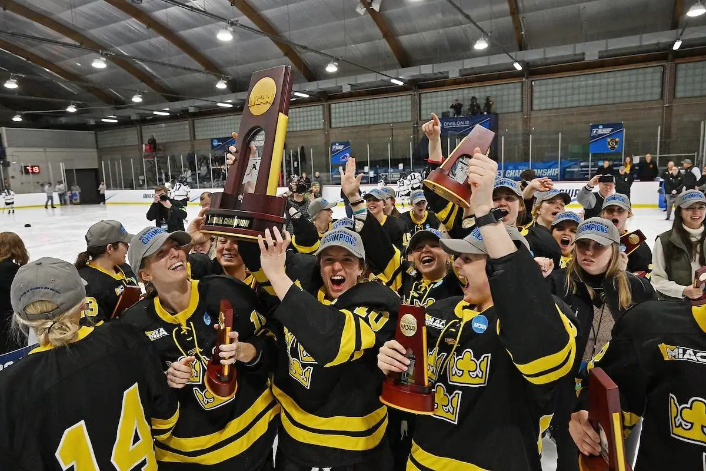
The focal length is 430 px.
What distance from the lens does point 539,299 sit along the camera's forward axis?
1171mm

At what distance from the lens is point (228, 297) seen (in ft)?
6.71

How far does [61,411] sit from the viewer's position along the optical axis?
132 centimetres

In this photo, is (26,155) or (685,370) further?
(26,155)

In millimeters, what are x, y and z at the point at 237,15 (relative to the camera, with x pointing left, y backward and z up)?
(4336, -16328, 8285)

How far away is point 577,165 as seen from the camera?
15625 mm

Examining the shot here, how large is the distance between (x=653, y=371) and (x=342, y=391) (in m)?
1.13

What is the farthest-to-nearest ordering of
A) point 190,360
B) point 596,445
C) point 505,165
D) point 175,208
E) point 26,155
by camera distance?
point 26,155 > point 505,165 > point 175,208 > point 190,360 > point 596,445

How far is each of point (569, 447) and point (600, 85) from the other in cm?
1778

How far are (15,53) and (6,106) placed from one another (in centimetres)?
762

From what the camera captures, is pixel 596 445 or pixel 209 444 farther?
pixel 209 444

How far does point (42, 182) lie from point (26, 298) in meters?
31.3

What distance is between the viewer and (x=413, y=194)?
545cm

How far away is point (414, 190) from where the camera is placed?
5.79 metres

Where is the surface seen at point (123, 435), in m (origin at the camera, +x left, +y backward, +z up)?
(0.78, -1.48, -0.68)

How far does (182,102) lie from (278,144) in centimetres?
2393

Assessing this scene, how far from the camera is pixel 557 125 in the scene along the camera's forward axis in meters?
17.3

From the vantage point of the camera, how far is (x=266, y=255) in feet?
5.29

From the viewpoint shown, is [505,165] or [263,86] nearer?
[263,86]

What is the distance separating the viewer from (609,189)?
465cm

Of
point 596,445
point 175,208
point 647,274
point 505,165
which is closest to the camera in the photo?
point 596,445

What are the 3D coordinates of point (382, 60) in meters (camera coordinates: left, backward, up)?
(-1.25, -18.58, 7.51)

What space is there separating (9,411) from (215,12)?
1767 cm
